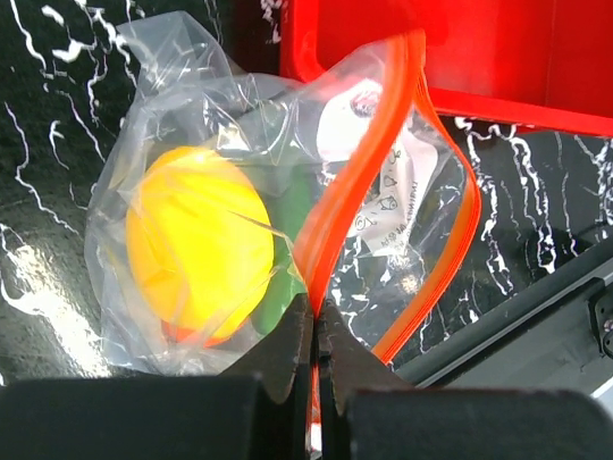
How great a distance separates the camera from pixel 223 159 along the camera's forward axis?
0.680ft

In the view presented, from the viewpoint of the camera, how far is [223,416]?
0.110 feet

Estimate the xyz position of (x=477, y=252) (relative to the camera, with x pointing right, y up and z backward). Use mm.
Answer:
(155, -21, -395)

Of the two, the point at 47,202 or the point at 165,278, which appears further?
the point at 47,202

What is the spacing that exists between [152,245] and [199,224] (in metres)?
0.023

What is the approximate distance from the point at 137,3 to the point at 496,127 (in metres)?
0.298

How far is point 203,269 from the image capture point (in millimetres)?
197

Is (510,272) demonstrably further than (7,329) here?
Yes

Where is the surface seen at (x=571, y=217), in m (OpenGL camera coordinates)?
(0.269, 0.013, -0.437)

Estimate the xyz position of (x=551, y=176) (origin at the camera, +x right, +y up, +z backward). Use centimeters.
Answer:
(23.8, 5.2, -42.1)

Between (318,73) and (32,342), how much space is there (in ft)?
0.766

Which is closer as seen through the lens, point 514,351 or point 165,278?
point 165,278

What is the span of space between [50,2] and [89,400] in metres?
0.298

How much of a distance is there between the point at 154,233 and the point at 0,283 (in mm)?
133

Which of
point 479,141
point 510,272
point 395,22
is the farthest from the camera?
point 510,272

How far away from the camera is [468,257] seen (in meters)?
0.391

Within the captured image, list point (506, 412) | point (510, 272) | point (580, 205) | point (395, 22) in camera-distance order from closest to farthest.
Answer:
point (506, 412), point (395, 22), point (510, 272), point (580, 205)

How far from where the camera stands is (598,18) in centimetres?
36.4

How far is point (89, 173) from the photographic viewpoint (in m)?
0.276

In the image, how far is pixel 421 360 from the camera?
386 millimetres

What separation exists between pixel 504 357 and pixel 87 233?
378 millimetres

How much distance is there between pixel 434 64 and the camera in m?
0.355

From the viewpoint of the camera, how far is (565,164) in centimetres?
42.6
